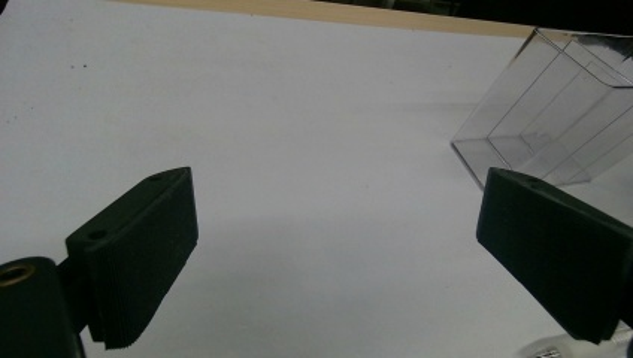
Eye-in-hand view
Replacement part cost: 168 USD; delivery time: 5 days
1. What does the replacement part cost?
168 USD
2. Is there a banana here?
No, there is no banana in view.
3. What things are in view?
Clear plastic container, white surface, two black gripper fingers, partly visible clear object
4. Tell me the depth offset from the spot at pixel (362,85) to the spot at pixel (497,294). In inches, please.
around -4 in
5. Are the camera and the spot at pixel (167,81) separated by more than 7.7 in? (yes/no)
yes
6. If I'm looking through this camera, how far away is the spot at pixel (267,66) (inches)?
around 11 in
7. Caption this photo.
A robot gripper's view of a mostly bare white tabletop.
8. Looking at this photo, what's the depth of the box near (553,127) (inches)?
around 8 in
